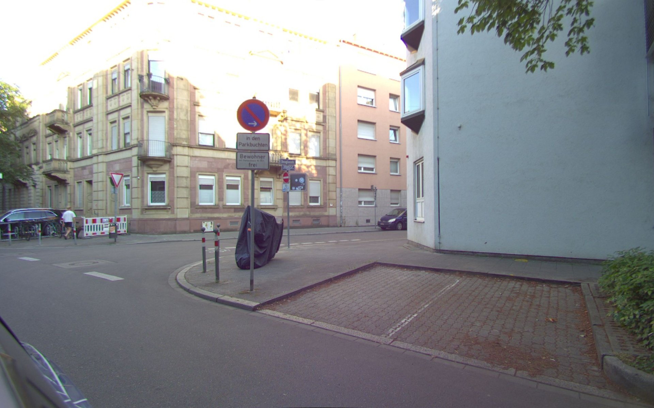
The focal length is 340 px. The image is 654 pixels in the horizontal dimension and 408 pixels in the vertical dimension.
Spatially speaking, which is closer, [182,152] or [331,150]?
[182,152]

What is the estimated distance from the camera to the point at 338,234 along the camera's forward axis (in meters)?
21.5

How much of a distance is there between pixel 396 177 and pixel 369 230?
22.2 ft

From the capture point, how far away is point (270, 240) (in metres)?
8.74

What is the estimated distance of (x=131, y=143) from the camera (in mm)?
20143

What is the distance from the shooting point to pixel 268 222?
347 inches

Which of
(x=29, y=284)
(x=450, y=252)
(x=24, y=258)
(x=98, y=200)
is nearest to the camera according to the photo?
(x=29, y=284)

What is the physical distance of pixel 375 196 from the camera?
1019 inches

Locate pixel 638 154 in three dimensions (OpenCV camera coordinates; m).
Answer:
(6.97, -1.04, 7.49)

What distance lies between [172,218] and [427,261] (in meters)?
16.0

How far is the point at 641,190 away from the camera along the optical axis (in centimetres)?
746

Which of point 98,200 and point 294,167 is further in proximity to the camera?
point 98,200

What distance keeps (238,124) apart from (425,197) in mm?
7685

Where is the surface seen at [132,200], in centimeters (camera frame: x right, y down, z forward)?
(-1123, -15, 2012)

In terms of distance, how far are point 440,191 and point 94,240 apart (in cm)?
1700

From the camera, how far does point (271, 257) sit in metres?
9.21

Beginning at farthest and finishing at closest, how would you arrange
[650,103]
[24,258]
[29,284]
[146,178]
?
[146,178] > [24,258] > [650,103] > [29,284]

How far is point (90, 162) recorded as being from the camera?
940 inches

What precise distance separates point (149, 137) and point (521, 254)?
1954 cm

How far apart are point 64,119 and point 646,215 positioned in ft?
107

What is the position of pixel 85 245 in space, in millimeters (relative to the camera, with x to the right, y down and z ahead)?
(-10904, 1916, 15692)

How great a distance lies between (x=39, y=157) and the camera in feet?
97.5

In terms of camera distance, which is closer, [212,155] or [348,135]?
[212,155]
